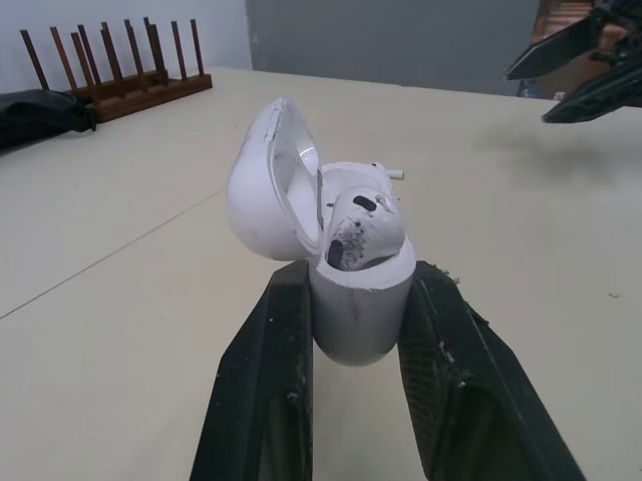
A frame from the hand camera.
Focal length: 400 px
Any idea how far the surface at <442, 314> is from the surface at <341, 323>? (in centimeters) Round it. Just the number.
2
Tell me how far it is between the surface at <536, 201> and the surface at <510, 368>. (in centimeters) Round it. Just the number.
25
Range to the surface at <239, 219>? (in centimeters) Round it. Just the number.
7
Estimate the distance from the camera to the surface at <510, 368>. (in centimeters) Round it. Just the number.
6
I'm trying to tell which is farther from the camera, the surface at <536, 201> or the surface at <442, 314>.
surface at <536, 201>
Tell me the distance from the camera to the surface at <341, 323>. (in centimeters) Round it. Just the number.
7
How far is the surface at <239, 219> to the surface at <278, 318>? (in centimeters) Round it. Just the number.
2
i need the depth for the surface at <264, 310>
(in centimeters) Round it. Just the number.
7
